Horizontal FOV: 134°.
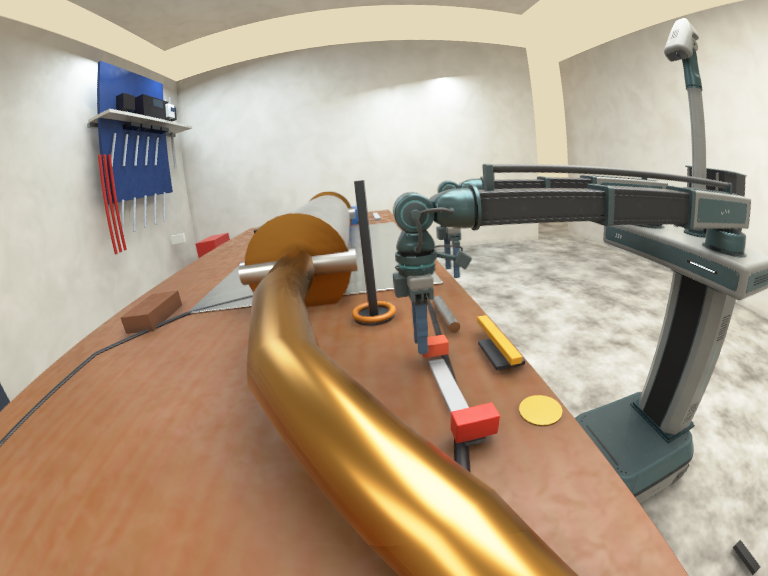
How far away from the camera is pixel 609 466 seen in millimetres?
312

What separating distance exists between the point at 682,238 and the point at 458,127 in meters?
4.38

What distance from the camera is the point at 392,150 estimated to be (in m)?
4.46

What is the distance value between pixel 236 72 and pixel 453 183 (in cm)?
478.1

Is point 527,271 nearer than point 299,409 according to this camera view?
No

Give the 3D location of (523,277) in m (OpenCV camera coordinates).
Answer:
(1.577, -0.119, 3.480)

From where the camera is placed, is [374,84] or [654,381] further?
[374,84]

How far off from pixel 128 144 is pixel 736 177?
452.8 cm

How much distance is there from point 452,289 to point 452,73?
4.58 meters

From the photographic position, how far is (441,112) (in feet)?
14.16

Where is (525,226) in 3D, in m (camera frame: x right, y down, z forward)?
(2.340, -1.017, 5.018)

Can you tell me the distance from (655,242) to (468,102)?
4.46m

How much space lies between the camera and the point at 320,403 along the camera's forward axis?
0.30 m

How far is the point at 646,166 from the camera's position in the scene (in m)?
3.25

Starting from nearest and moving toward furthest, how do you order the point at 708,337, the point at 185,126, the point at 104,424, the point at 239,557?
the point at 239,557 → the point at 104,424 → the point at 708,337 → the point at 185,126

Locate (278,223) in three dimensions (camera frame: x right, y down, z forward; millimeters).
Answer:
(-287, -175, 848)

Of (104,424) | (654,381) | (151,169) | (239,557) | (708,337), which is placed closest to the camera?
(239,557)

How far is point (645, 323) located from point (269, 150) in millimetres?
4995

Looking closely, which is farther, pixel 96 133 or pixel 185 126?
pixel 185 126

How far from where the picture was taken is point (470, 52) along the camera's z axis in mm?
3998

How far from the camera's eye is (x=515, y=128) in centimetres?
445.9

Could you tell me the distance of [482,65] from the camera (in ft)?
13.39

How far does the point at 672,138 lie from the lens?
2651 mm
